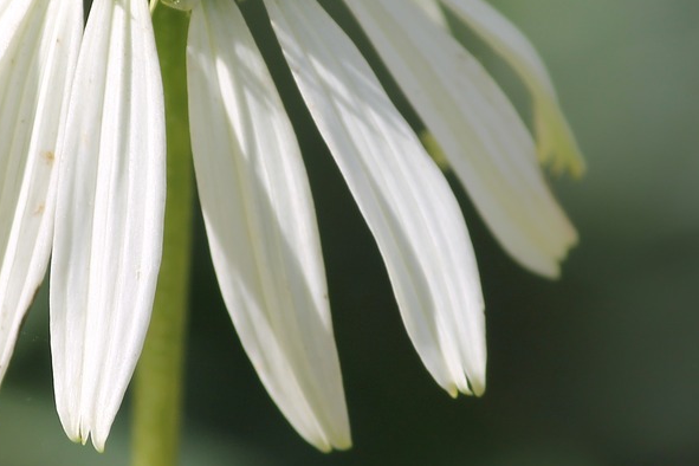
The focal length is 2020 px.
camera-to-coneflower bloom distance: 16.4 cm
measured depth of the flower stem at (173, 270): 16.4 cm
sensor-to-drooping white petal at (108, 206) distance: 15.5 cm
